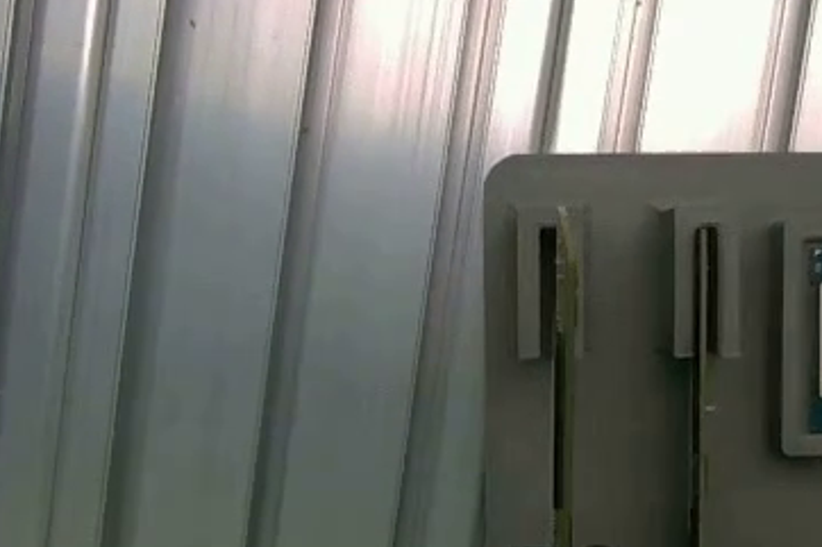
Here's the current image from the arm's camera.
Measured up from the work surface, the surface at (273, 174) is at 0 millimetres.
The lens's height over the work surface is 238 millimetres.
